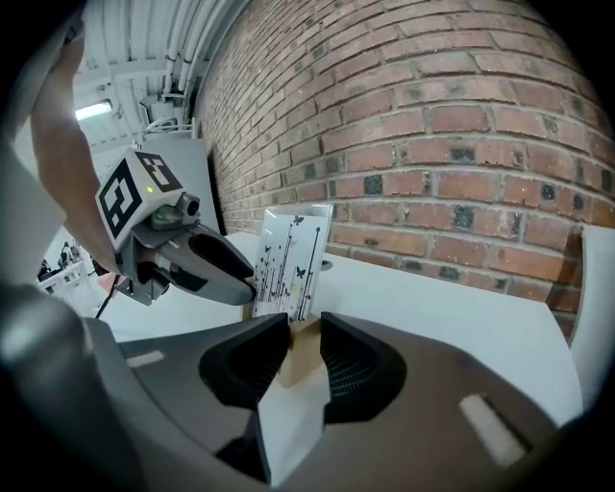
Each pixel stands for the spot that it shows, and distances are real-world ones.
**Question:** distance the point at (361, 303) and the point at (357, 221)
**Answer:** 19.4 centimeters.

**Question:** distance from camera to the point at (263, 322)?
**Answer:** 8.6 centimeters.

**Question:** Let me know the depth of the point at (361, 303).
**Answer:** 20.1 centimeters.

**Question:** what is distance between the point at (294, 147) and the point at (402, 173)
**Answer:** 31.4 centimeters.

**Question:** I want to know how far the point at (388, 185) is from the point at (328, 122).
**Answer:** 21.6 centimeters.

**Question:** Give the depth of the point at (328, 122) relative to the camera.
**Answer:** 29.1 centimeters.

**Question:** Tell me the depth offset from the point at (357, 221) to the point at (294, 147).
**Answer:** 6.3 centimeters.

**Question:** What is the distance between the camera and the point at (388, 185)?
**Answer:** 25.4 centimeters.

